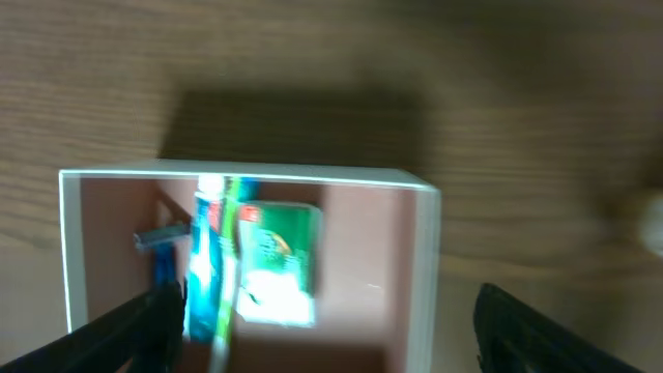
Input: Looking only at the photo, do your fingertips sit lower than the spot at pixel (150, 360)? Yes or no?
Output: No.
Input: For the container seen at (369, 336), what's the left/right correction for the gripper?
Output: I'd say 32 mm to the right.
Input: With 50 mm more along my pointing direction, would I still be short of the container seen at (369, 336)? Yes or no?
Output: yes
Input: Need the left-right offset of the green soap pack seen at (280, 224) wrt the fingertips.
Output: 34 mm to the left, more or less.
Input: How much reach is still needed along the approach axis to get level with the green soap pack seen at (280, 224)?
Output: Close to 130 mm.
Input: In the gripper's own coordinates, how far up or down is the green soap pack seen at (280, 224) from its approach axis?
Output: It's 51 mm down.
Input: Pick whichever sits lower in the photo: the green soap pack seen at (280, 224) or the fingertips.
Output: The fingertips are lower in the photo.
